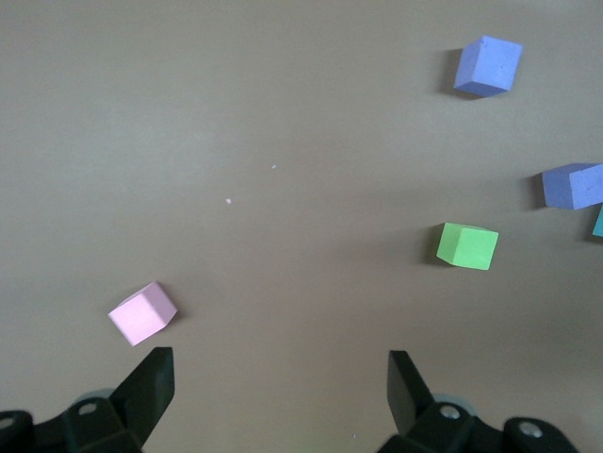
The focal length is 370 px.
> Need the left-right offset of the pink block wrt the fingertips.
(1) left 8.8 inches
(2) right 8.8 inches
1
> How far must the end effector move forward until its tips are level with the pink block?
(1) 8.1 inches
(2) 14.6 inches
2
